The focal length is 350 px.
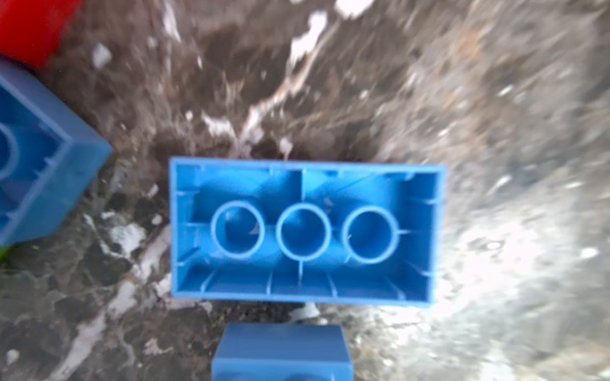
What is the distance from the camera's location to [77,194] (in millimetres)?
94

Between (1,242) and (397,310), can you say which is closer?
(1,242)

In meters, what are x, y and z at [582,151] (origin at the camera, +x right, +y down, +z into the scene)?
(0.080, -0.010, 0.109)

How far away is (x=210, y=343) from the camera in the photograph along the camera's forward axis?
10.5 cm

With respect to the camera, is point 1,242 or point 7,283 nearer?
point 1,242

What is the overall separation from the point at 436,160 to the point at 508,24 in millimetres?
40

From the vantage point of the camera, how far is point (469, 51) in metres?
0.107

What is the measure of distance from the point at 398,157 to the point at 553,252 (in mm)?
54

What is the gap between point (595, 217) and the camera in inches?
4.30

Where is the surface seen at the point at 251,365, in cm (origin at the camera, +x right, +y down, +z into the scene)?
(-1.2, 3.7, 7.4)

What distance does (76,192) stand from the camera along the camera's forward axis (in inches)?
3.67

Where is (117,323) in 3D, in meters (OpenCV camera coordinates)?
(-0.060, 0.040, 0.104)

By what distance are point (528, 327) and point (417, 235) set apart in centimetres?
5.3

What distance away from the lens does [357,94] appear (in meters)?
0.105

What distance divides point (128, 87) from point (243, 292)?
0.067 m

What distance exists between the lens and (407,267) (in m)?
0.093

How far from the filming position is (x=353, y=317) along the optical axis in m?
0.107

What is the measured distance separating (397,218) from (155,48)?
0.083m

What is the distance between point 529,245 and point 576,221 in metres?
0.015

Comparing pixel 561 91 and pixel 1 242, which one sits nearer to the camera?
pixel 1 242

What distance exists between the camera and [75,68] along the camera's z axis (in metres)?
0.102
